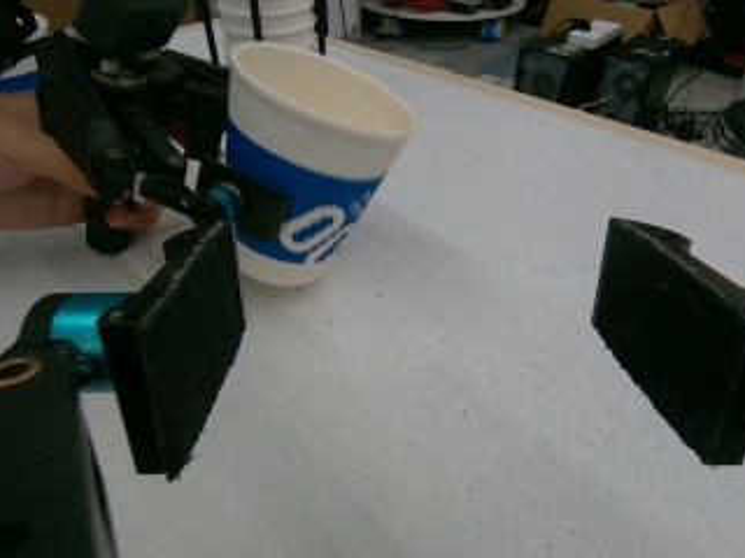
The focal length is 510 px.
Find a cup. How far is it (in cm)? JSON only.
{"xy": [320, 131], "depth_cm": 19.3}
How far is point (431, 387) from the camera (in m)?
0.223
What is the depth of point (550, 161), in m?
0.380
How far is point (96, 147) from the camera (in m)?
0.183
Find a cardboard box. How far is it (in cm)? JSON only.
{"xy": [678, 24], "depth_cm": 215.9}
